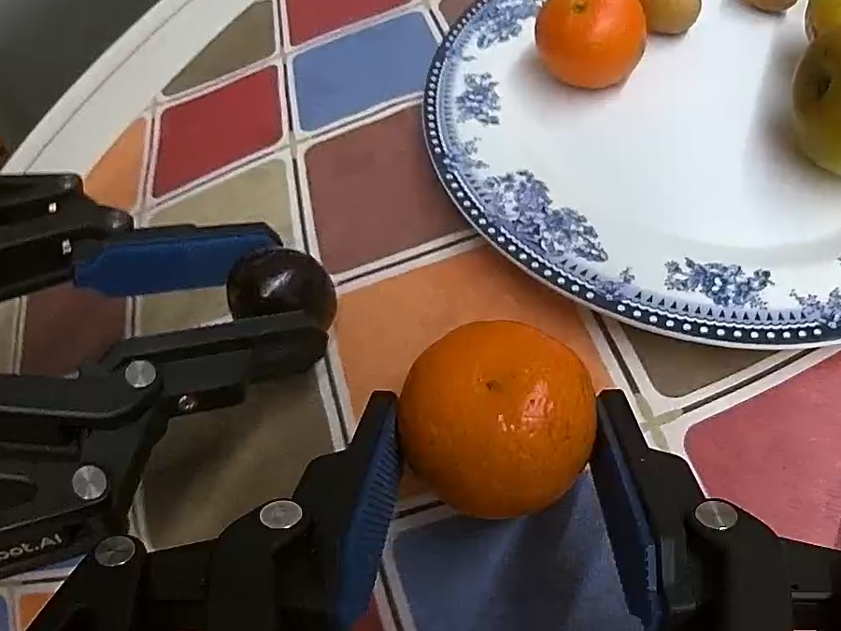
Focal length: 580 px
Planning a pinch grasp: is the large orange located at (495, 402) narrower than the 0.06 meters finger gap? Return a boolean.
True

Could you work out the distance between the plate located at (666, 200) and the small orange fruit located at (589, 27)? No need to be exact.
0.06 meters

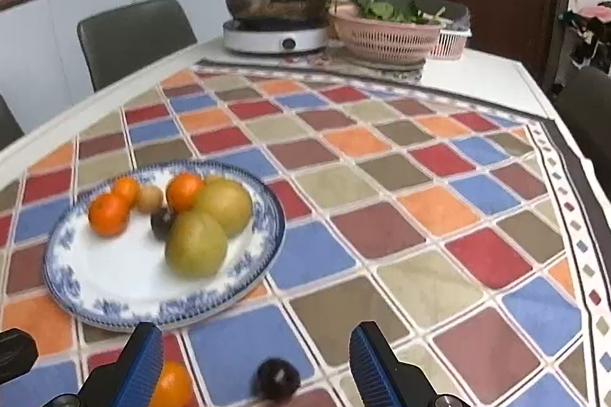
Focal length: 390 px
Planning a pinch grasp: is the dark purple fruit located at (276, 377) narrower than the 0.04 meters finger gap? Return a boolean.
True

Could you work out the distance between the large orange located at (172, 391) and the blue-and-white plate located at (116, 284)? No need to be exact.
0.12 meters

